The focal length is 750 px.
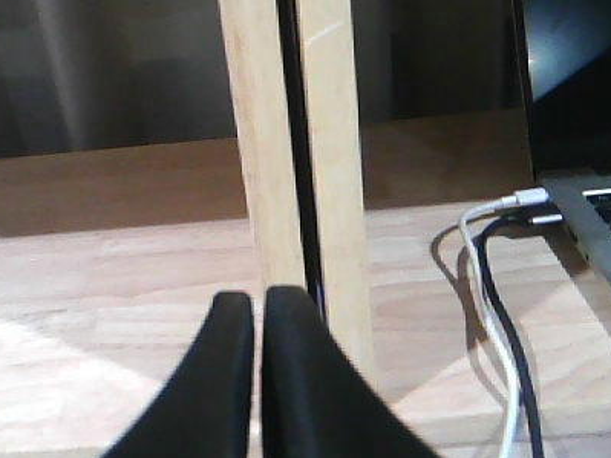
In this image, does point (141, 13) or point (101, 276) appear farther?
point (141, 13)

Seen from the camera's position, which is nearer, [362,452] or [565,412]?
[362,452]

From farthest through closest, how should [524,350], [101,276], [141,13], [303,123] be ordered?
[141,13]
[101,276]
[524,350]
[303,123]

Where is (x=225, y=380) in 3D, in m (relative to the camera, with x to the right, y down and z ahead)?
(-0.009, 0.017, 0.086)

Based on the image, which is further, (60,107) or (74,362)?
(60,107)

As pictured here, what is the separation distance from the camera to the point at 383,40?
61.3 centimetres

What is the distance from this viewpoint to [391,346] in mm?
366

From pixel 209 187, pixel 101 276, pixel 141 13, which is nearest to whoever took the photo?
pixel 101 276

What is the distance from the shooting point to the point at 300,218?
29.3 centimetres

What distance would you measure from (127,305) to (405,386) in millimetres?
154

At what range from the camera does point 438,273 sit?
41.2 cm

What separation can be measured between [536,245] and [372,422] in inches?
14.50

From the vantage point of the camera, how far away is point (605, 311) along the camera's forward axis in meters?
0.38

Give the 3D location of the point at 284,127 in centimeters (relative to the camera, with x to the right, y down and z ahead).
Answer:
(-0.7, -3.4, 25.6)

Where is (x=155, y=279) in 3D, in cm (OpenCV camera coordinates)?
(-8.4, 2.8, 42.7)

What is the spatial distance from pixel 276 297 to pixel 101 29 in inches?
22.47

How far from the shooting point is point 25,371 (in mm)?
369

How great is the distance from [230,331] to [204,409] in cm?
2.0

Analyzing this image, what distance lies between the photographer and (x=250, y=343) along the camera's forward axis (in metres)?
0.10

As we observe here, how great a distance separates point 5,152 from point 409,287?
447 millimetres

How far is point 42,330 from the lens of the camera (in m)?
0.40

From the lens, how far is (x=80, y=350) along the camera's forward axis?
379 mm

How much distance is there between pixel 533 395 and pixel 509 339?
1.05 inches
